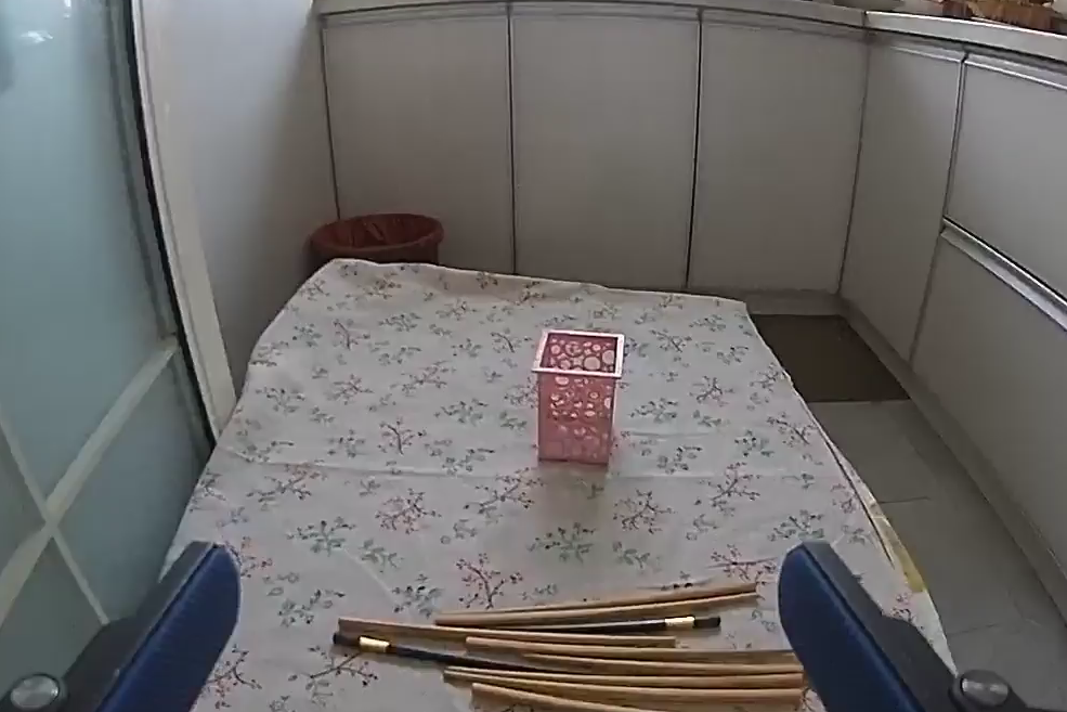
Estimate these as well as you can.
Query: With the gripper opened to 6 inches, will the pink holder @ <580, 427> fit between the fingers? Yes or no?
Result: yes
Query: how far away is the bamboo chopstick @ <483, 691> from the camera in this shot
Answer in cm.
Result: 39.6 centimeters
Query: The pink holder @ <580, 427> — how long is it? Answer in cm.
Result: 12.2 centimeters
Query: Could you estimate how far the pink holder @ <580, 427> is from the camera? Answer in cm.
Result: 60.0 centimeters
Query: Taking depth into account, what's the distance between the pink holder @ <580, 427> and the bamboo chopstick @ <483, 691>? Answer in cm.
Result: 26.9 centimeters
